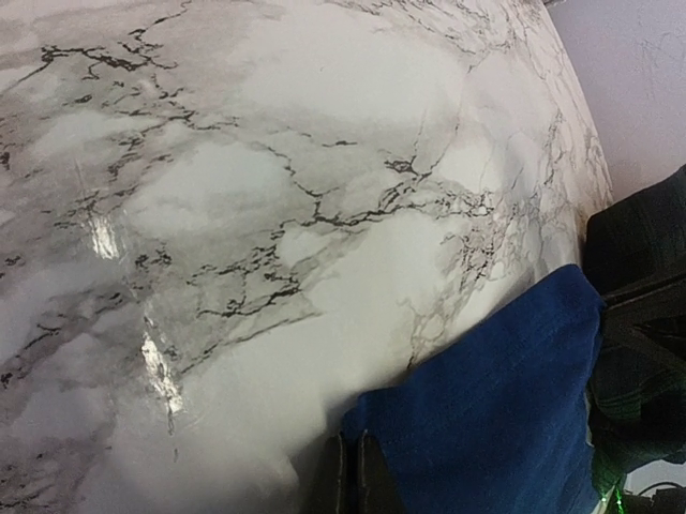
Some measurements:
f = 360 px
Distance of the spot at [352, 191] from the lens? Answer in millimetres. 111 millimetres.
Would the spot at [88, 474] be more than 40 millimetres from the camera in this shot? Yes.
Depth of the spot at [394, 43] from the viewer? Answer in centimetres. 13.4 centimetres.
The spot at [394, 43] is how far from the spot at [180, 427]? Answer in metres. 0.157 metres.
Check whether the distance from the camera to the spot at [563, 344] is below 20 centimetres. Yes.
